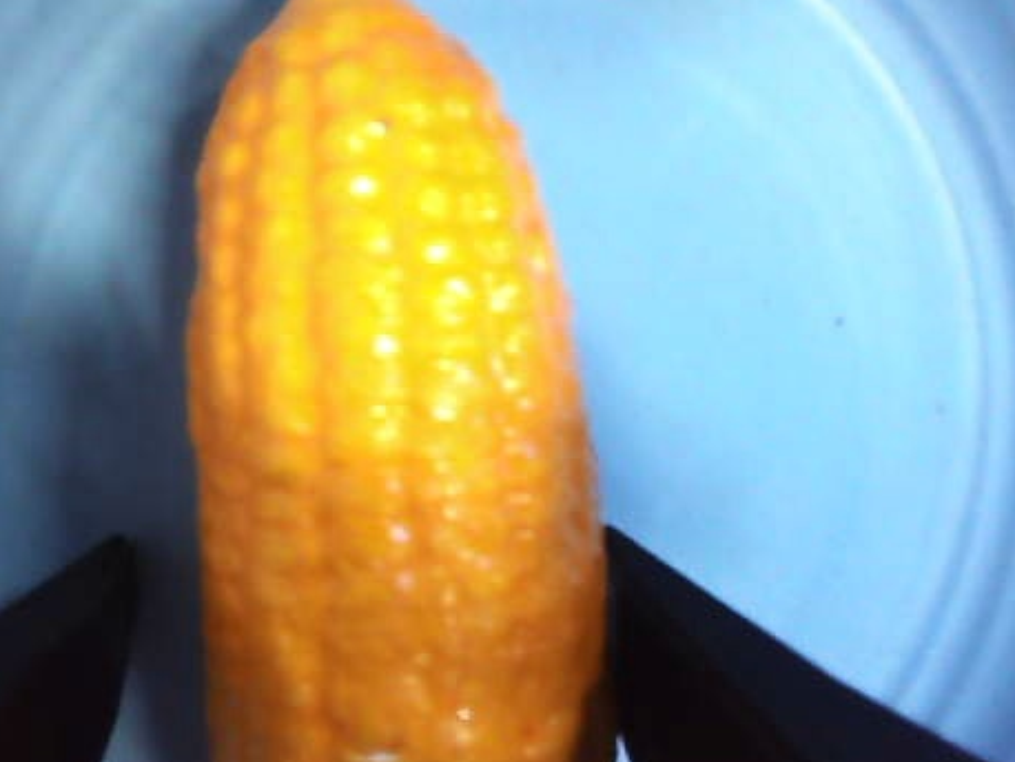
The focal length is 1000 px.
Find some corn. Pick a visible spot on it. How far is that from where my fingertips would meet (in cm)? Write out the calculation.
Where the fingertips would meet: at (374, 559), depth ~ 12.3 cm
Corn: at (406, 561), depth ~ 9.3 cm
Ahead = object depth - fingertip depth = 9.3 - 12.3 = -3.0 cm
Right of the fingertips ~ 0.3 cm
Down from the fingertips ~ -0.7 cm
Straight-line distance = sqrt(ahead**2 + right**2 + down**2) = sqrt((-3.0)**2 + 0.3**2 + (-0.7)**2) = 3.1 cm
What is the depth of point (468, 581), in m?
0.094
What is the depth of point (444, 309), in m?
0.096
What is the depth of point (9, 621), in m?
0.098
